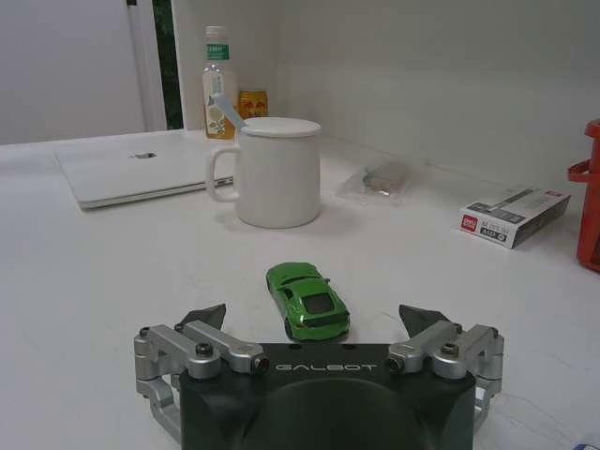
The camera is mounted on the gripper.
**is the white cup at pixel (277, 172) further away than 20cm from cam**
yes

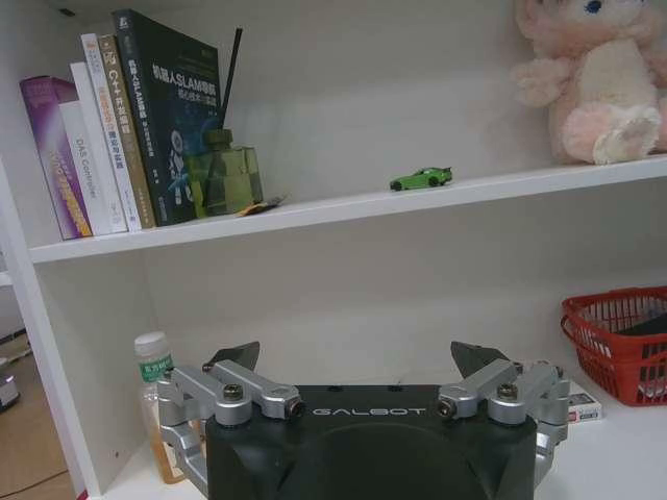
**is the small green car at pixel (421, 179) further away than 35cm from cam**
yes

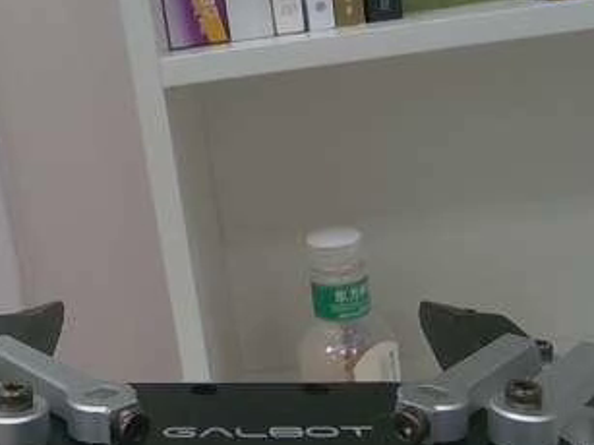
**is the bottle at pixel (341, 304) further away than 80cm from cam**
no

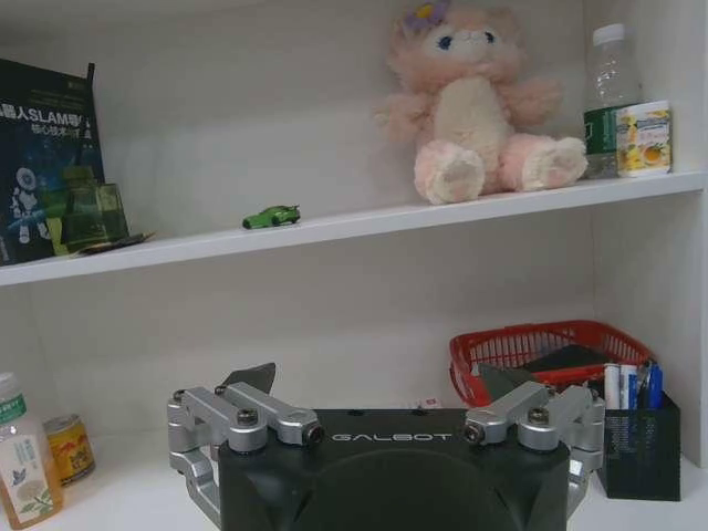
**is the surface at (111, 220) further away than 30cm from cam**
yes

